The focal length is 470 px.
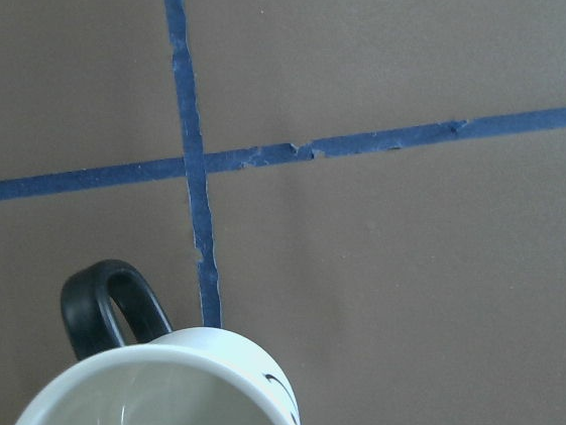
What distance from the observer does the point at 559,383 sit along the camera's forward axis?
0.720ft

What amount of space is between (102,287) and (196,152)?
0.095m

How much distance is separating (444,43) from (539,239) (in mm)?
107

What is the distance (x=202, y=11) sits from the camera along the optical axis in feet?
0.787

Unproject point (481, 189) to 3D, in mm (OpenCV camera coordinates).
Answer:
(96, -11, 230)

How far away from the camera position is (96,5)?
240 mm

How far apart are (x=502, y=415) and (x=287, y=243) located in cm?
12.9

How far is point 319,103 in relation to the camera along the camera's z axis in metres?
0.235

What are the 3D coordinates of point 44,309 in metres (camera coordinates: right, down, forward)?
(-0.114, 0.047, 0.222)

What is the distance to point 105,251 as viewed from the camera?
8.89 inches

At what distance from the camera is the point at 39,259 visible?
225 mm

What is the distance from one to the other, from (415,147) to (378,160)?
1.9 cm

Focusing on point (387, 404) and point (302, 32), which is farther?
point (302, 32)

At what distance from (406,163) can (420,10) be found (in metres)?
0.078

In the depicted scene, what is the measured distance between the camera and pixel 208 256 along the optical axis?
225 mm

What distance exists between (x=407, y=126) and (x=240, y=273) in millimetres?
108

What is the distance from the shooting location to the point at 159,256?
22.5 cm

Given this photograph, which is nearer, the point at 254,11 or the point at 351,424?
the point at 351,424

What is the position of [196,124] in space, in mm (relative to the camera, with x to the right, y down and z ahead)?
(-43, -43, 233)

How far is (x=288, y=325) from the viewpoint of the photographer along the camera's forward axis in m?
0.222

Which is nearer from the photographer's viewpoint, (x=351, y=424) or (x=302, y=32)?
(x=351, y=424)
